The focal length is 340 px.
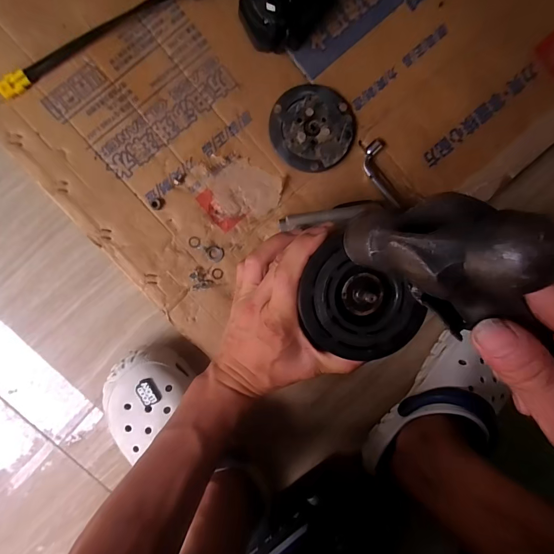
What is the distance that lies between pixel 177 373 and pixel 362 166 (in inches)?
13.22

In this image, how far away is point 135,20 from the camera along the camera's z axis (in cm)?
38.9

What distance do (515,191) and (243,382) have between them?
0.438 m

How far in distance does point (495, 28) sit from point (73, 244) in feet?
1.897

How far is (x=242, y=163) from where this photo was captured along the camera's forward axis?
1.369 feet

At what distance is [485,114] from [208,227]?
37.9cm

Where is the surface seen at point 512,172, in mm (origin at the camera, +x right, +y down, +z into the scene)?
(303, -134, 438)

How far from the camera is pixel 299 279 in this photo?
10.07 inches

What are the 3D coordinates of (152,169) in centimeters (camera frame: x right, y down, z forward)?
(-14.8, -12.8, 40.6)

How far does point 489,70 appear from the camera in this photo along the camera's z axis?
16.83 inches

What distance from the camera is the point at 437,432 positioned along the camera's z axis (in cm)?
37.8

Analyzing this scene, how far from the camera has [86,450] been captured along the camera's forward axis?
0.436 m

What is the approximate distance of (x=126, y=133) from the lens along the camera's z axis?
1.312 feet

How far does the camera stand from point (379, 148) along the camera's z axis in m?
0.422

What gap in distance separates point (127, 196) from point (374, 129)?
31.4 cm

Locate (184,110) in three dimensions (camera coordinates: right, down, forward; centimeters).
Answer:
(-11.0, -19.8, 40.6)

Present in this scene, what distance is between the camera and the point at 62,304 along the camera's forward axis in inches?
16.52

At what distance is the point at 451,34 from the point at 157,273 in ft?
1.522
